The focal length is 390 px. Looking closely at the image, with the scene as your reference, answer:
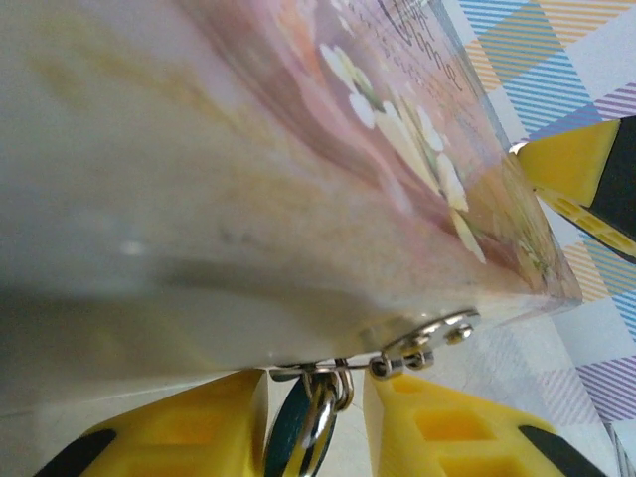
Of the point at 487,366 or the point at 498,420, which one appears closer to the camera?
the point at 498,420

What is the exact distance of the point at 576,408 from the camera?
17.69 inches

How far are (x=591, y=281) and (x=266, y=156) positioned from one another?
2.198 feet

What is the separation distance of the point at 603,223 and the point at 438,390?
0.12 m

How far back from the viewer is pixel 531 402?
328 mm

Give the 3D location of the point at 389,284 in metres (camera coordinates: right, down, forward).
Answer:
(0.011, 0.007, 0.058)

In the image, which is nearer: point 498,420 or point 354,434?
point 498,420

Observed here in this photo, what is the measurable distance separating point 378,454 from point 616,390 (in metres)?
0.68

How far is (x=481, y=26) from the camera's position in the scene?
609 millimetres

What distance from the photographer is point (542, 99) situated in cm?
57.6

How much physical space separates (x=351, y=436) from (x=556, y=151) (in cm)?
14.4

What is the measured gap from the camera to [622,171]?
0.481 feet

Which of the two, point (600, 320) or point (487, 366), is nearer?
point (487, 366)

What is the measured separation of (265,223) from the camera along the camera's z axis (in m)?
0.05

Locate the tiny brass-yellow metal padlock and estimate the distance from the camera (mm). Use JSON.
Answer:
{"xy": [316, 427], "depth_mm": 81}

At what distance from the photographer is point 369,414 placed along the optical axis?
0.284 feet

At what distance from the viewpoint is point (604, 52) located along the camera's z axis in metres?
0.53

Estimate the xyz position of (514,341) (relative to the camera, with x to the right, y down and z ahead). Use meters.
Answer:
(0.189, 0.095, 0.363)
